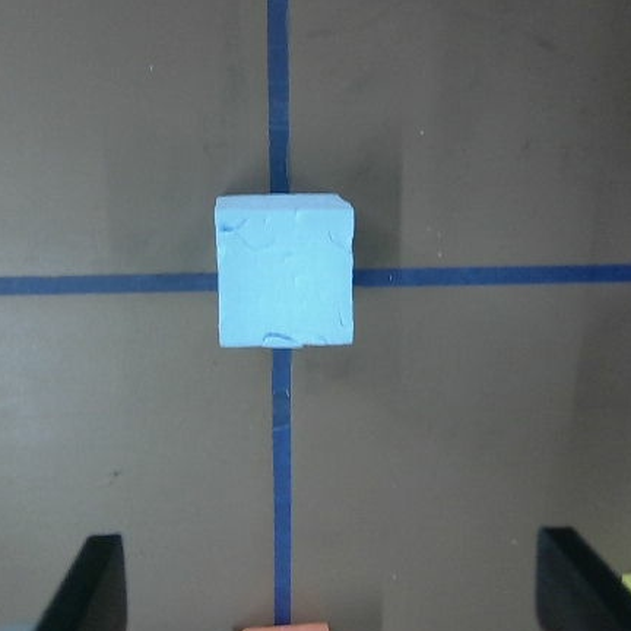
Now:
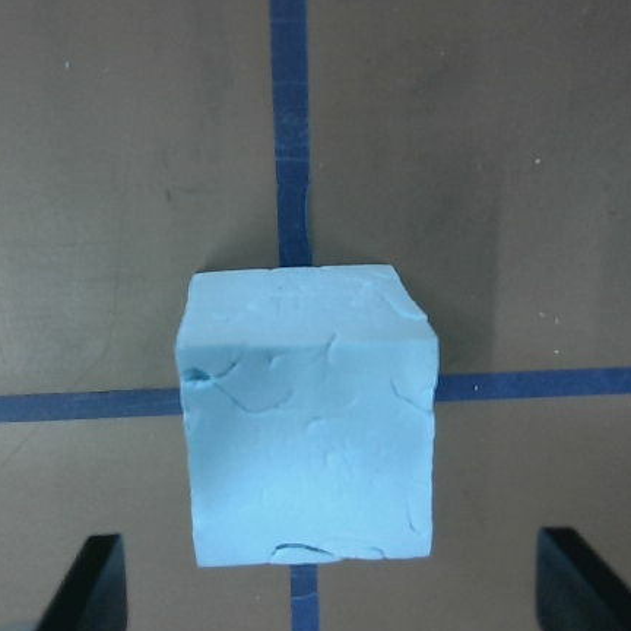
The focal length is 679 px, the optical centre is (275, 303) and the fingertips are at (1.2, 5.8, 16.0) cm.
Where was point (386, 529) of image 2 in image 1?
[327, 324]
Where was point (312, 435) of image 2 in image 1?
[287, 264]
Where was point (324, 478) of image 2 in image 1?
[293, 291]
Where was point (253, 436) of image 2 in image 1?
[254, 264]
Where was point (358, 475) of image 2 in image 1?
[311, 290]
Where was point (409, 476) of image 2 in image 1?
[339, 291]
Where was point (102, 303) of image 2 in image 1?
[161, 215]
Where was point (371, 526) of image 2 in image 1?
[319, 322]
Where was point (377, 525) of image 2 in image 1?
[322, 321]
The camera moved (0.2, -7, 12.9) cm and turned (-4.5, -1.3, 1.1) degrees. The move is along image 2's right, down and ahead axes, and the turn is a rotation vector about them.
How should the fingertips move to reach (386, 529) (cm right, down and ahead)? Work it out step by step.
Match in image 1: (327, 324)
Lens distortion: small
Without the rotation = (327, 324) rotated by (4.5, 1.3, -1.1) degrees = (342, 269)
Parallax in y = 269 - 529 = -260 px
Pixels from centre = 269 - 303 = -34 px
Depth = (focal length * move down - pixels from centre * move ahead) / parallax = (679 * (-7) - (-34) * 12.9) / (-260) = (-4753 - (-438.6)) / (-260) = -4314.4 / (-260) = 16.6 cm
Right of the camera = (x - centre x) * depth / focal length = (386 - 275) * 16.6 / 679 = 2.7 cm
Down from the camera = (y - centre y) * depth / focal length = (529 - 303) * 16.6 / 679 = 5.5 cm
From the fingertips = (right, down, depth) - fingertips = (2.7, 5.5, 16.6) - (1.2, 5.8, 16.0) = (1.5, -0.3, 0.6) cm
Between the fingers? maybe
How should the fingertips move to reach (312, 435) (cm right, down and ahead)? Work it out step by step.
Match in image 1: (287, 264)
Lens distortion: small
Without the rotation = (287, 264) rotated by (4.5, 1.3, -1.1) degrees = (301, 210)
Parallax in y = 210 - 435 = -225 px
Pixels from centre = 210 - 303 = -93 px
Depth = (focal length * move down - pixels from centre * move ahead) / parallax = (679 * (-7) - (-93) * 12.9) / (-225) = (-4753 - (-1199.7)) / (-225) = -3553.3 / (-225) = 15.8 cm
Right of the camera = (x - centre x) * depth / focal length = (312 - 275) * 15.8 / 679 = 0.9 cm
Down from the camera = (y - centre y) * depth / focal length = (435 - 303) * 15.8 / 679 = 3.1 cm
From the fingertips = (right, down, depth) - fingertips = (0.9, 3.1, 15.8) - (1.2, 5.8, 16.0) = (-0.3, -2.7, -0.2) cm
Between the fingers? no
